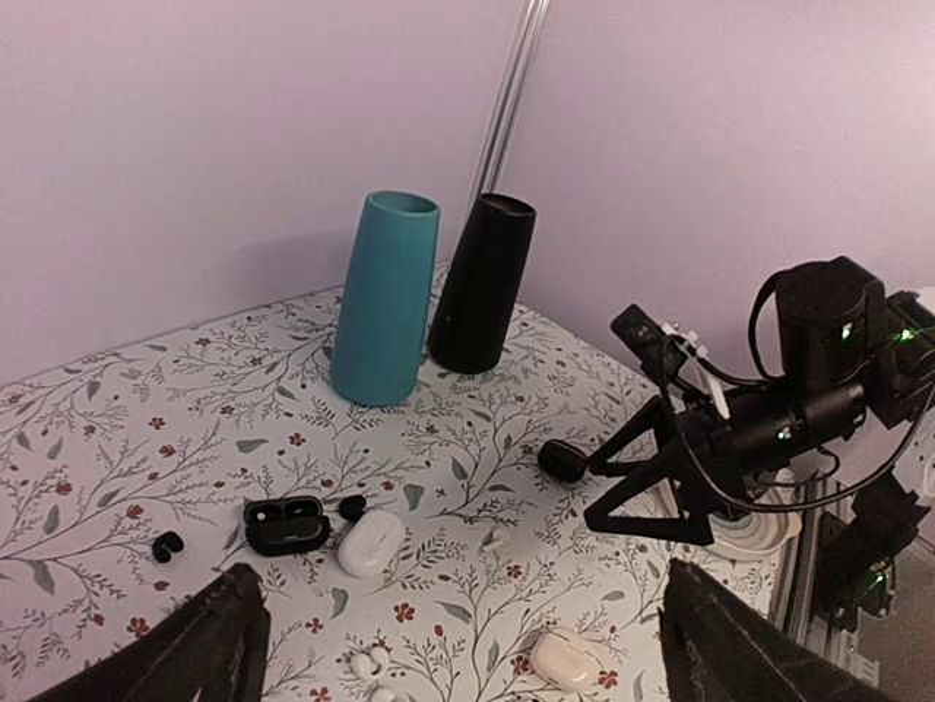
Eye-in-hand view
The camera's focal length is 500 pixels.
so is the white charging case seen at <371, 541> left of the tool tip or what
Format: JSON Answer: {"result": true}
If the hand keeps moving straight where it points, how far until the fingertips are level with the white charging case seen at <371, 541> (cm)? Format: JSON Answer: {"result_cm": 19.6}
